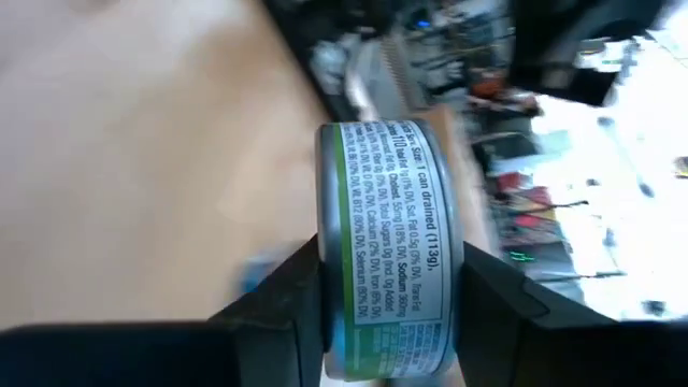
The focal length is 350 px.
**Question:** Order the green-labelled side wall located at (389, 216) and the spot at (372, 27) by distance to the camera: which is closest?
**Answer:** the green-labelled side wall located at (389, 216)

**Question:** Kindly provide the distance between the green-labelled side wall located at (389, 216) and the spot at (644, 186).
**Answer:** 4010 mm

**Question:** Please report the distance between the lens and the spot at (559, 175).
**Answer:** 3390 mm

